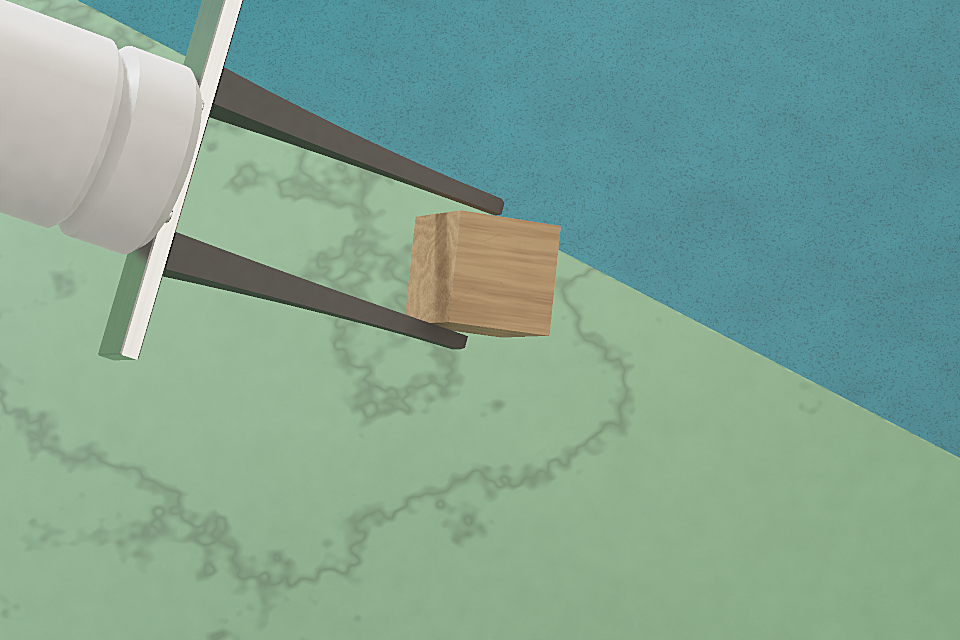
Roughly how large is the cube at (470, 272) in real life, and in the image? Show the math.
Actual size ≈ 4.8 cm
Opposite edges: (410, 266), (554, 281)
Apparent size = sqrt((554 - 410)^2 + (281 - 266)^2) = 145 px
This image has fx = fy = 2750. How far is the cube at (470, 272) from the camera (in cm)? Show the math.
Distance from the camera = focal length * actual size / apparent size = 2750 * 4.8 / 145 = 91.0 cm
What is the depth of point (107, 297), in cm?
109.1
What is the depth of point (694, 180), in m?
2.062
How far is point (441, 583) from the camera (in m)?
1.011
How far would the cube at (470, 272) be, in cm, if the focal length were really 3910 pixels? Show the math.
Distance from the camera = focal length * actual size / apparent size = 3910 * 4.8 / 145 = 129.4 cm
